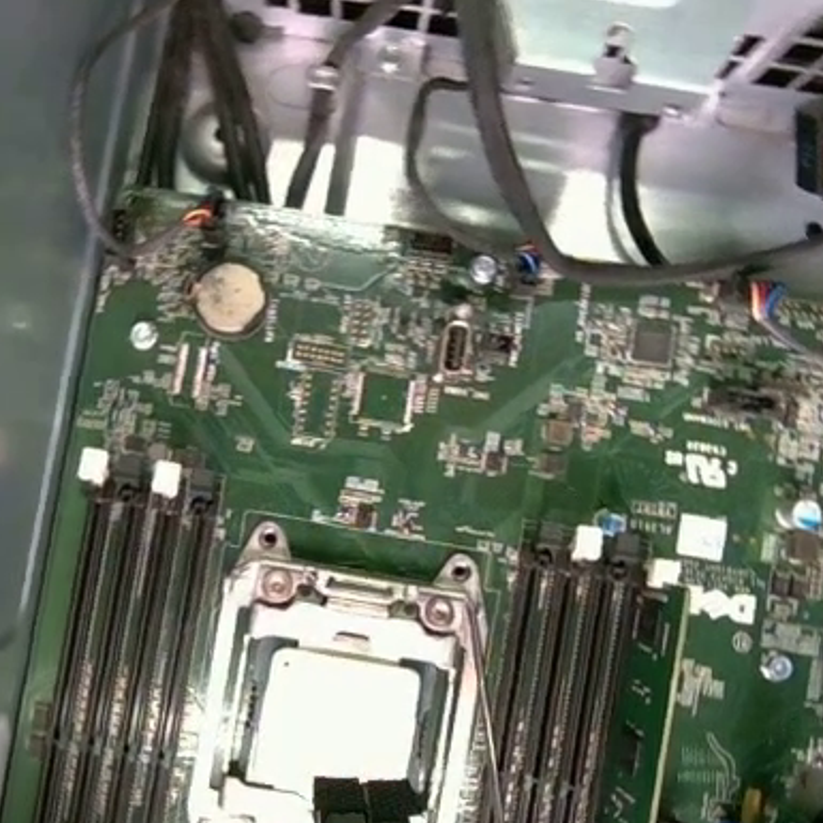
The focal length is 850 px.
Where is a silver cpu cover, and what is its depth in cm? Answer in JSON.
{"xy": [345, 678], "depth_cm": 23.4}
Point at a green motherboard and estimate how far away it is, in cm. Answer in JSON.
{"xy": [657, 482], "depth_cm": 24.2}
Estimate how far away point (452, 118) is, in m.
0.264
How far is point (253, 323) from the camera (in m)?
0.244
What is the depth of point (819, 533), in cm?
24.0
